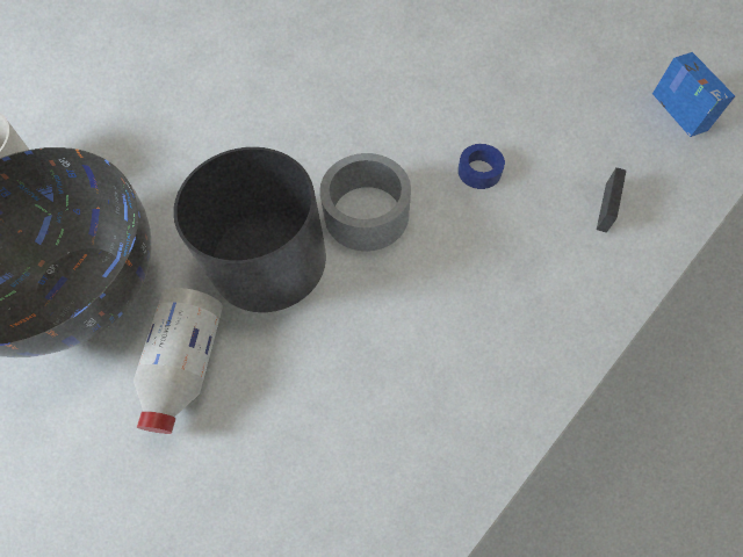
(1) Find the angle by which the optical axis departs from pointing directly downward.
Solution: 27°
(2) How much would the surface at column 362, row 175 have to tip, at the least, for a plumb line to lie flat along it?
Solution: 0°
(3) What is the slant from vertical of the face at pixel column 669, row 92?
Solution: 0°
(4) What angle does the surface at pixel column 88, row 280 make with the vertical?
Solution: 90°
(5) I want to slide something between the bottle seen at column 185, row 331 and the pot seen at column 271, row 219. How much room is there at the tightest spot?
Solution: 0.4 inches
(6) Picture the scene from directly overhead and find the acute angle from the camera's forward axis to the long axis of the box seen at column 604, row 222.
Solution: 23°
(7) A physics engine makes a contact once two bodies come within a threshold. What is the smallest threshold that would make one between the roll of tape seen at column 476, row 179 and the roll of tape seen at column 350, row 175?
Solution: 2.8 inches
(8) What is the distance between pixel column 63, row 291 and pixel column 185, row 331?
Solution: 7.1 inches
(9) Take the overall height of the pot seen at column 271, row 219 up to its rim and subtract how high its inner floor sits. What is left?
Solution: 4.1 inches
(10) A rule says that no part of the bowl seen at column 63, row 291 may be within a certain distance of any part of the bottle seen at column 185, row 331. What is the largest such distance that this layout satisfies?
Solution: 0.8 inches
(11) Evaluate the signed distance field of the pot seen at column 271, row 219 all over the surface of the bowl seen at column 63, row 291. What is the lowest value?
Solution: 1.3 inches
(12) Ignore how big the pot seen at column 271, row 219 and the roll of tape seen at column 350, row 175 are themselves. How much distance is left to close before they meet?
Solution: 0.4 inches
